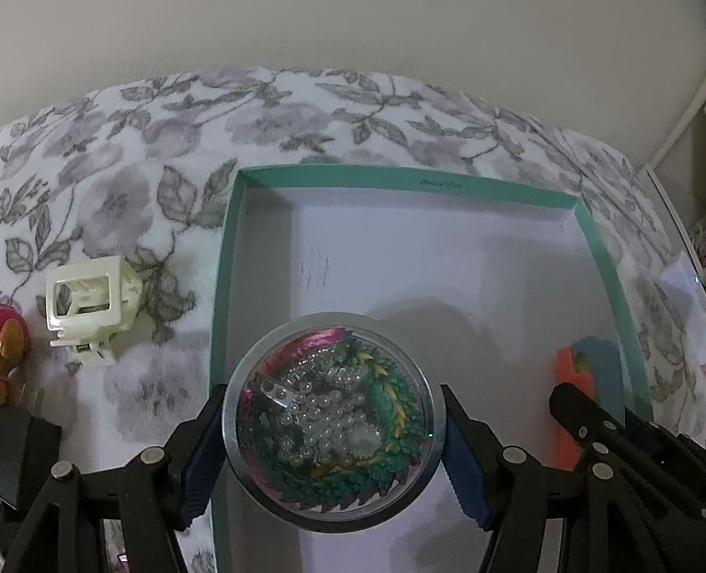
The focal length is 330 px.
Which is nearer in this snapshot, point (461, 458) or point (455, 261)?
point (461, 458)

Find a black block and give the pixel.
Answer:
(22, 451)

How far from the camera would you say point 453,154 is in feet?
0.773

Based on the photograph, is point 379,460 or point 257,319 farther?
point 257,319

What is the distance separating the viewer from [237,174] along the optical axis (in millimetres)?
154

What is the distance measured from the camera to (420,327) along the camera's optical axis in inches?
6.34

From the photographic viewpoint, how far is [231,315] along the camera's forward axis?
0.478 ft

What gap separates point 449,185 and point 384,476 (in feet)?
0.521

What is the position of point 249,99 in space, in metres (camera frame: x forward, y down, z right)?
(0.240, -0.161, -0.085)

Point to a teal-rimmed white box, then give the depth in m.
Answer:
[406,183], 0.180 m

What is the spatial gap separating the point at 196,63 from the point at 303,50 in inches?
4.63

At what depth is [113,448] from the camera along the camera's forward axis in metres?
0.112

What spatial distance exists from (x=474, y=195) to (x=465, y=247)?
35 millimetres

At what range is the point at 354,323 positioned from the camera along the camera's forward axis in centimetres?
10.2

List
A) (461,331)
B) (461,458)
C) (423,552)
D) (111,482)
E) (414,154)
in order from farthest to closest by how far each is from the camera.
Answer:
(414,154)
(461,331)
(423,552)
(461,458)
(111,482)

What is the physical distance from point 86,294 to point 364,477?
0.153 metres

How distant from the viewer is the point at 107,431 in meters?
0.115

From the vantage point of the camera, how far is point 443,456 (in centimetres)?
9.4

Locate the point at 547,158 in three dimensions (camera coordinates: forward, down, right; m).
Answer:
(0.264, -0.126, 0.190)
